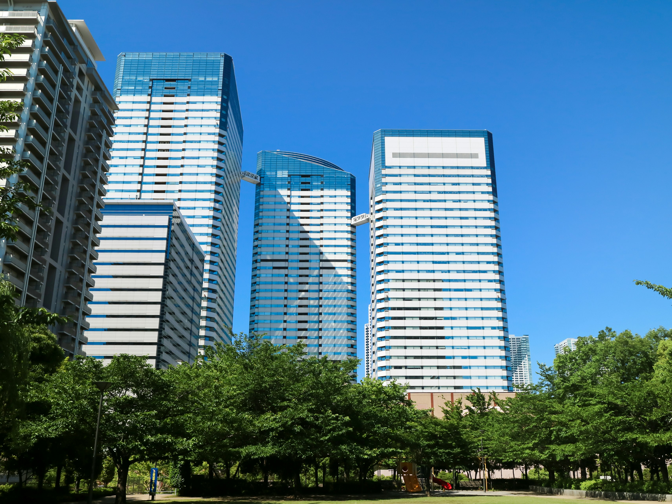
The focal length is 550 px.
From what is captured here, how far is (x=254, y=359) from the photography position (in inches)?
1745

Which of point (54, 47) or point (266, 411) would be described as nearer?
point (266, 411)

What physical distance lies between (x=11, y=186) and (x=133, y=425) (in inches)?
758

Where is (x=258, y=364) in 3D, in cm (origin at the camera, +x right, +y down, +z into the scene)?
(-605, 874, 4311)

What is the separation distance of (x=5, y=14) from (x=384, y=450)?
76.6 m

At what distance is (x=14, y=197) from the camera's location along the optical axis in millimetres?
15703

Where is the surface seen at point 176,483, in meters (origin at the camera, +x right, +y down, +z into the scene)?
(-13.78, 20.00, 47.91)

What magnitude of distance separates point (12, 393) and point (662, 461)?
1684 inches

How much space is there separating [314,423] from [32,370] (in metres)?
20.7

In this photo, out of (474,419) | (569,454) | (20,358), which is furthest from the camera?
(474,419)

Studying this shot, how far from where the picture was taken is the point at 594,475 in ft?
221

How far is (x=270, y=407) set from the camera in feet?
140

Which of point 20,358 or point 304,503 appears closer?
point 20,358

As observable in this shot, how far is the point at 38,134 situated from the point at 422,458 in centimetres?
6337

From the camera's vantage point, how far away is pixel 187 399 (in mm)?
38848

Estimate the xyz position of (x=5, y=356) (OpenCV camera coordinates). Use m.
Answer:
(-15.40, 4.89, 26.03)

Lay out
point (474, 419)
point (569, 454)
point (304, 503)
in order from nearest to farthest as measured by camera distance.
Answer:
point (304, 503)
point (569, 454)
point (474, 419)

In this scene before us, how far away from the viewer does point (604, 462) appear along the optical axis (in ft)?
159

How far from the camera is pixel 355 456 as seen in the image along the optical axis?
4301 centimetres

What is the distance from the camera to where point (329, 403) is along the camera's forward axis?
141 feet

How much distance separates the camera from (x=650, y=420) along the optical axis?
126 feet

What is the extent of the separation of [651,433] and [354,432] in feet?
71.9

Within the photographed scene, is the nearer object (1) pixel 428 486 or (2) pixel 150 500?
(2) pixel 150 500
